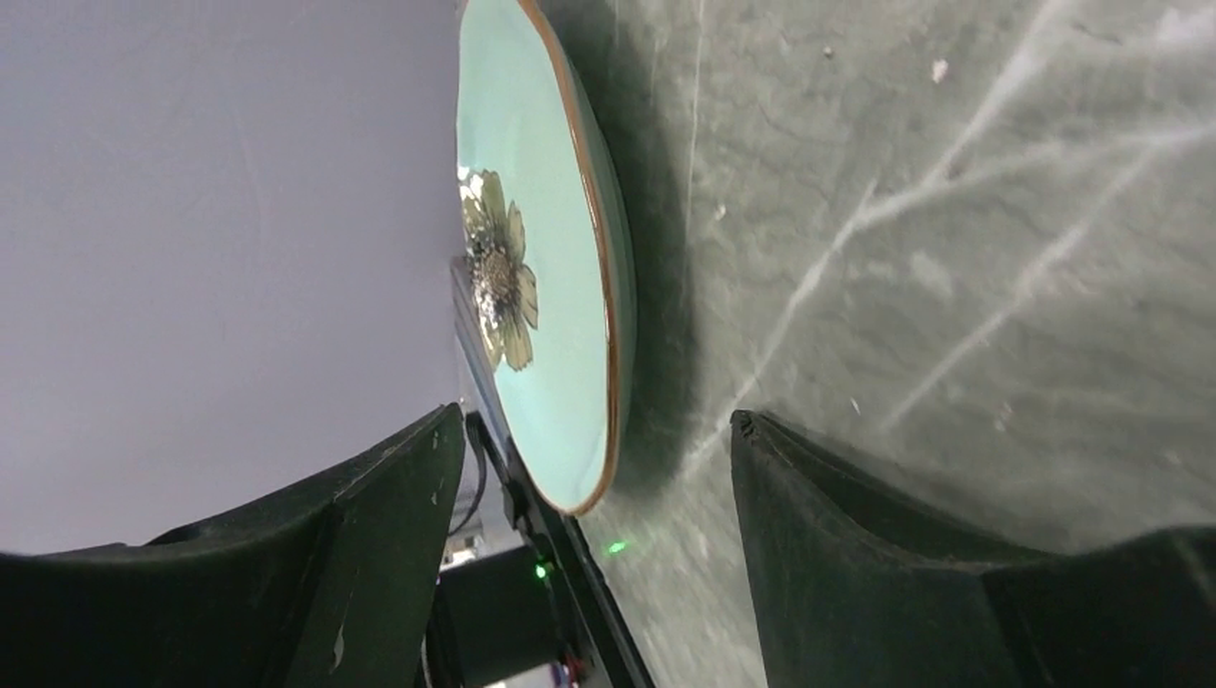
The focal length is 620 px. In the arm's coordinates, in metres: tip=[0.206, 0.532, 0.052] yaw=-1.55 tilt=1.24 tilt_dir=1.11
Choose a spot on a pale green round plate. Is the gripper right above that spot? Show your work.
Pale green round plate: at (547, 232)
Spot straight below the gripper: (720, 394)
Error right in the picture ≈ -0.117 m
Error up in the picture ≈ 0.015 m
Picture right, in the arm's axes = (cos(yaw), sin(yaw)) = (cos(-1.55), sin(-1.55)) = (0.021, -1.000)
Picture up, in the arm's axes = (-sin(yaw), cos(yaw)) = (1.000, 0.021)
Move = error right · picture right + error up · picture up = -0.117 · (0.021, -1.000) + 0.015 · (1.000, 0.021) = (0.013, 0.117) m
New position = tip + move = (0.206, 0.532) + (0.013, 0.117) = (0.219, 0.649) m
Distance to move = √(0.013² + 0.117²) = 0.118 m
Lined up (within 0.02 m)? 0.118 ≥ 0.02, so no
